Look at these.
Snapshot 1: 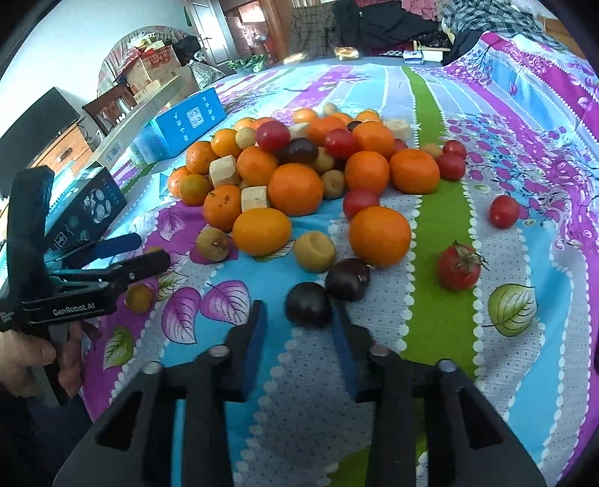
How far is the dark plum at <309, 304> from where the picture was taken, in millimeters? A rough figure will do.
116 millimeters
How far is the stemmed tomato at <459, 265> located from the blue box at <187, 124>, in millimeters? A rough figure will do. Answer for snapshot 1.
446 millimeters
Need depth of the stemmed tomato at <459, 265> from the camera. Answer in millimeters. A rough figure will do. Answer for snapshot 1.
105 millimeters
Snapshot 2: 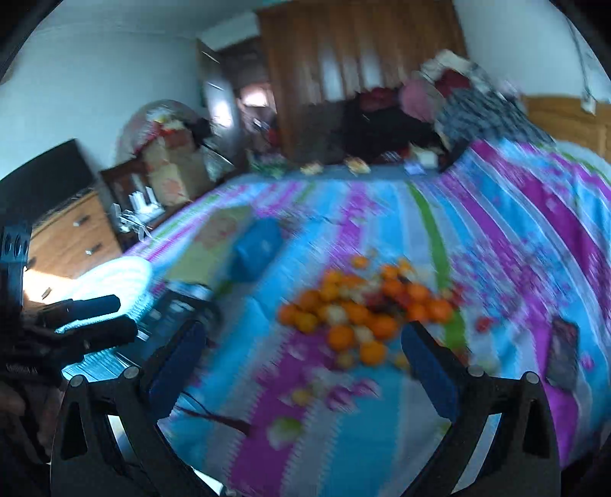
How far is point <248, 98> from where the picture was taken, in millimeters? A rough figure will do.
2161 millimeters
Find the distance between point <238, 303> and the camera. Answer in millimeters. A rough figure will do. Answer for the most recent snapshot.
435 millimeters
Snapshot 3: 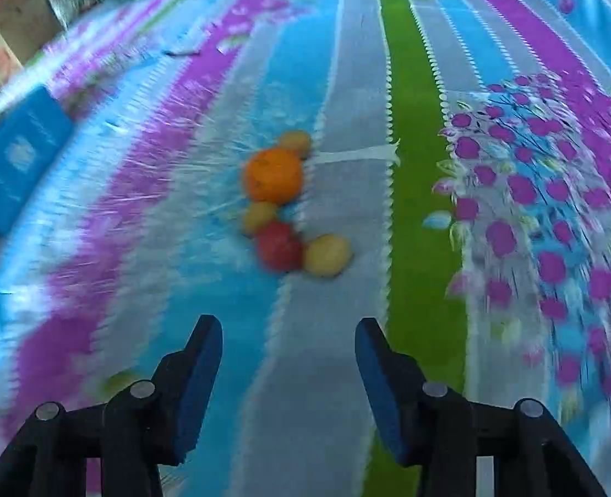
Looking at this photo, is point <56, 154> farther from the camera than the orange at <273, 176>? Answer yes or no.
Yes
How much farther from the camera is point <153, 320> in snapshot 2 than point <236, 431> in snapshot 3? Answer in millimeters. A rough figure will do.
143 millimeters
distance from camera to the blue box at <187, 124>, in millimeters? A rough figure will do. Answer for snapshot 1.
340 millimeters
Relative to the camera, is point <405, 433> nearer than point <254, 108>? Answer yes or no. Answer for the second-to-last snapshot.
Yes
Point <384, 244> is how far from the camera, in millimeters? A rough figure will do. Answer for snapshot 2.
554 millimeters
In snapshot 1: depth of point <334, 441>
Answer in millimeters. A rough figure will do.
77 millimeters
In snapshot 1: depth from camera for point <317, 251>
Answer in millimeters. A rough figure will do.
138 millimeters
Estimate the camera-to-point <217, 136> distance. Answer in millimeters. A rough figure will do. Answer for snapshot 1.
207 millimeters
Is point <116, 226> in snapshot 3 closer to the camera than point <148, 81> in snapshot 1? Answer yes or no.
Yes
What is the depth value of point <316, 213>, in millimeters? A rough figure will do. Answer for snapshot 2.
769 millimeters
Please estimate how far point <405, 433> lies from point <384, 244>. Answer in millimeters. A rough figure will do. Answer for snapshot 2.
435 millimeters
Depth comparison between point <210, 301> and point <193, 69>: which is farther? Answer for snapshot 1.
Point <193, 69>
